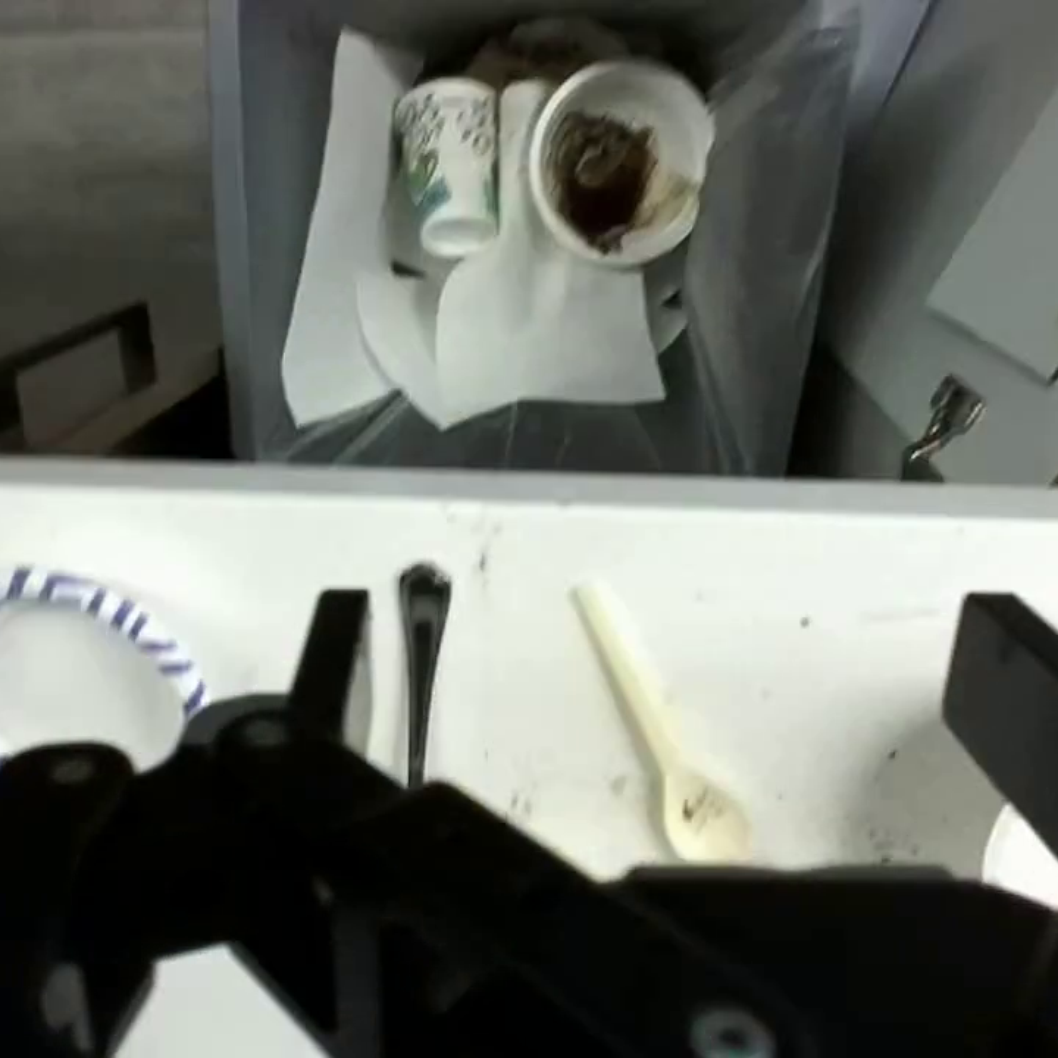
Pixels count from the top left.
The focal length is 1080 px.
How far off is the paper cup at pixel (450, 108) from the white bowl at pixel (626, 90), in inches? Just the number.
5.7
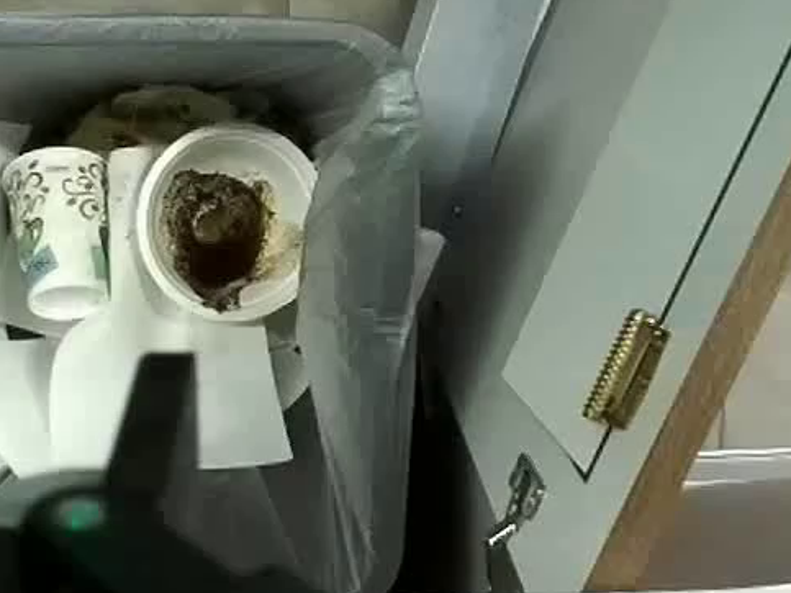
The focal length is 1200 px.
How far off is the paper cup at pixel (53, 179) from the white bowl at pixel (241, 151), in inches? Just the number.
6.0
